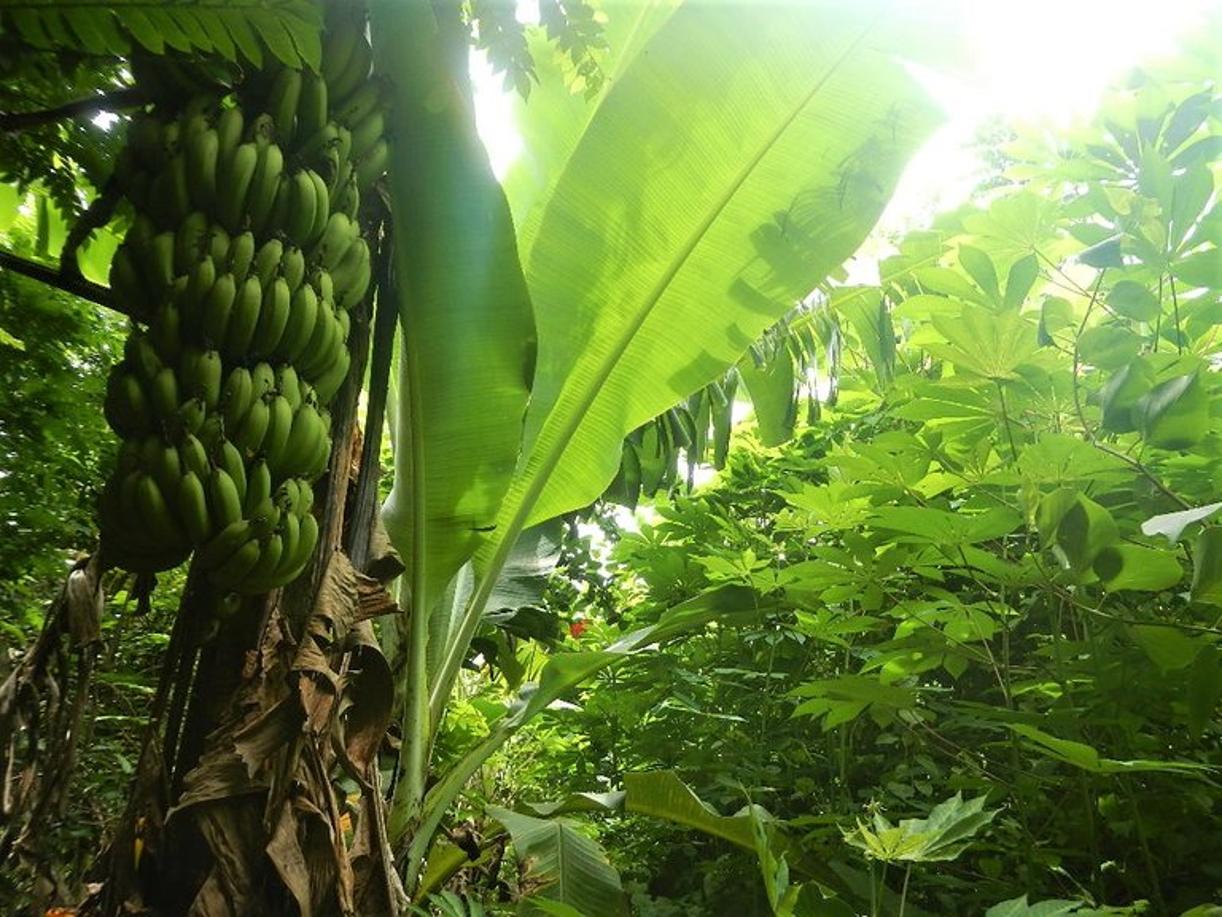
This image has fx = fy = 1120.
Q: Looking at the picture, what's the actual width of the banana bunch? Roughly is fine. Answer in a sentence.
A: To fit around the banana bunch, the fingers should spread 0.3 m.
Q: Estimate how far from the lens the banana bunch is. Roughly is fine. Answer in a sentence.
A: From the lens, the banana bunch is about 1.6 m away.
Q: Give me the longest visible dimension of the banana bunch. Roughly is fine. Answer in a sentence.
A: The longest side of the banana bunch is approximately 0.9 m.
Q: What is the length of the broad green leaf near (1095, 758) at its widest or tallest, whichever is longer? Roughly is fine. Answer in a sentence.
A: Measured along its longest side, the broad green leaf near (1095, 758) is about 0.3 m.
